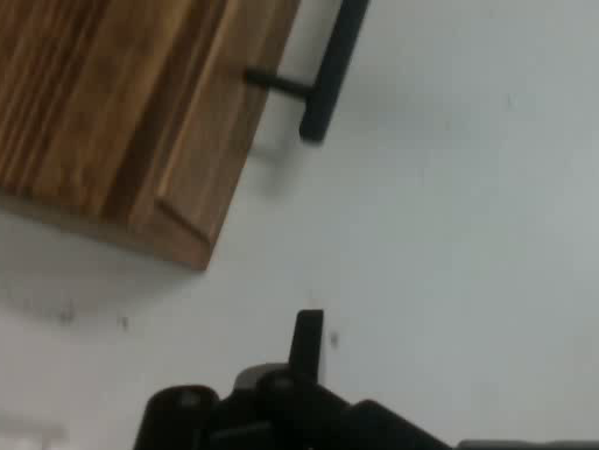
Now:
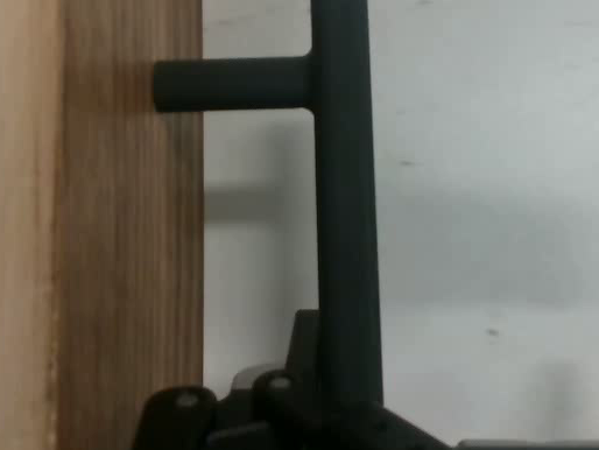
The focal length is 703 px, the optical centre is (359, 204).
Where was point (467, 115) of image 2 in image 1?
[534, 4]
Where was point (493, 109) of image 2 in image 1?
[548, 5]
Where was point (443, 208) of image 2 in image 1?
[507, 43]
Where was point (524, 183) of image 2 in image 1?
[551, 44]
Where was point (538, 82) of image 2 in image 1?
out of view
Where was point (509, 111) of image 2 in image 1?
[556, 8]
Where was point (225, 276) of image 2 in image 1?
[389, 41]
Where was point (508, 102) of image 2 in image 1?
[557, 4]
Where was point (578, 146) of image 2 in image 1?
[584, 35]
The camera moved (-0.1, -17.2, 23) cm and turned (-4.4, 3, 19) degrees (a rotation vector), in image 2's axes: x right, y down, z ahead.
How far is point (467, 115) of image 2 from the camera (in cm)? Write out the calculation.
In image 1: (534, 4)
Lens distortion: small
Without the rotation = (534, 4) rotated by (4.4, -3, -19) degrees = (416, -94)
Parallax in y = -94 − 115 = -209 px
Pixels from centre = -94 − 204 = -298 px
Depth = (focal length × move down − pixels from centre × move ahead) / parallax = (703 × (-17.2) − (-298) × 23) / (-209) = (-12091.6 − (-6854)) / (-209) = -5237.6 / (-209) = 25.1 cm
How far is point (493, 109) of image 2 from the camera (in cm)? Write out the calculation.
In image 1: (548, 5)
Lens distortion: small
Without the rotation = (548, 5) rotated by (4.4, -3, -19) degrees = (429, -98)
Parallax in y = -98 − 109 = -207 px
Pixels from centre = -98 − 204 = -302 px
Depth = (focal length × move down − pixels from centre × move ahead) / parallax = (703 × (-17.2) − (-302) × 23) / (-207) = (-12091.6 − (-6946)) / (-207) = -5145.6 / (-207) = 24.9 cm
